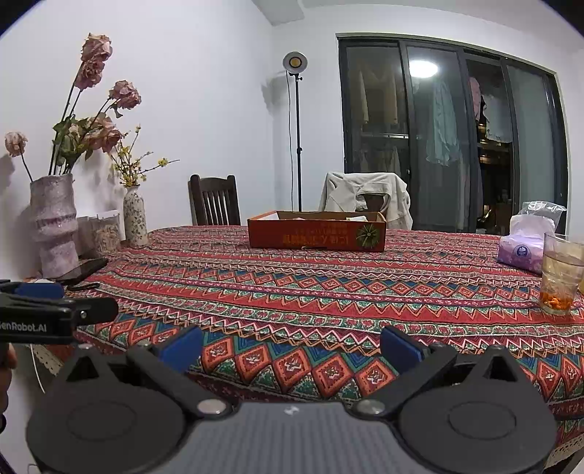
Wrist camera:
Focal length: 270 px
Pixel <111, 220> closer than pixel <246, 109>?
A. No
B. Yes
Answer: B
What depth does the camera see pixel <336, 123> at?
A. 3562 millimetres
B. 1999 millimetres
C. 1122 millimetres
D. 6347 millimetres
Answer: B
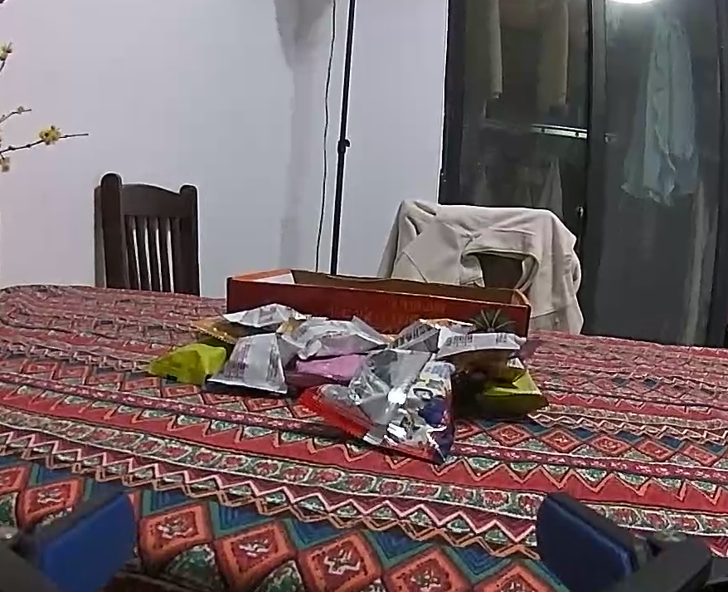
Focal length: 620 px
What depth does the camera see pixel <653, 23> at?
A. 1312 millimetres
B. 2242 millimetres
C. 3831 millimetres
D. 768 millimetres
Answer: B
